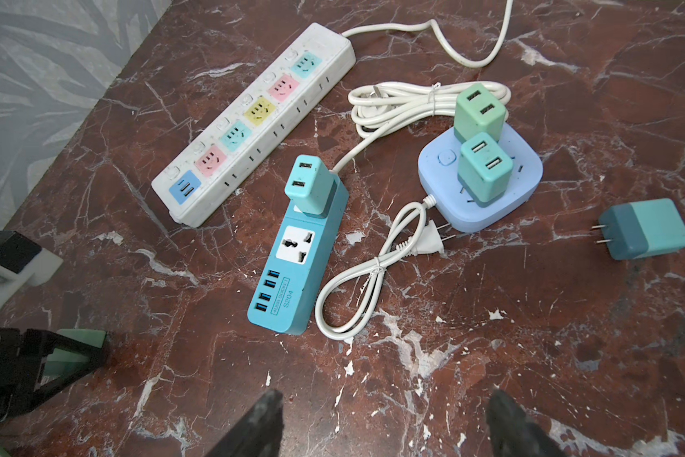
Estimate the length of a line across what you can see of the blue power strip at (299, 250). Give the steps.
Actual span ≈ 5.7 cm
Opposite edges: (274, 241), (327, 262)
Apparent span = √((327 − 274)² + (262 − 241)²) = 57 px
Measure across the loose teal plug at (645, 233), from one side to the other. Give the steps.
Actual span ≈ 4.3 cm
Opposite edges: (640, 201), (649, 256)
Apparent span = √((649 − 640)² + (256 − 201)²) = 56 px
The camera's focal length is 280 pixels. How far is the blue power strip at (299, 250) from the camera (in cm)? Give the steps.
Depth = focal length × actual span / apparent span = 280 × 5.7 / 57 = 28.0 cm
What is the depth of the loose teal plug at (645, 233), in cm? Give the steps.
Depth = focal length × actual span / apparent span = 280 × 4.3 / 56 = 21.5 cm
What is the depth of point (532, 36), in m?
0.343
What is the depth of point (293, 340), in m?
0.281
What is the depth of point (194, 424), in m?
0.273
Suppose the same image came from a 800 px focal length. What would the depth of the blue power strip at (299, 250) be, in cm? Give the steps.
Depth = focal length × actual span / apparent span = 800 × 5.7 / 57 = 80.0 cm
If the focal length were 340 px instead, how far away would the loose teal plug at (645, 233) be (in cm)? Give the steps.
Depth = focal length × actual span / apparent span = 340 × 4.3 / 56 = 26.1 cm
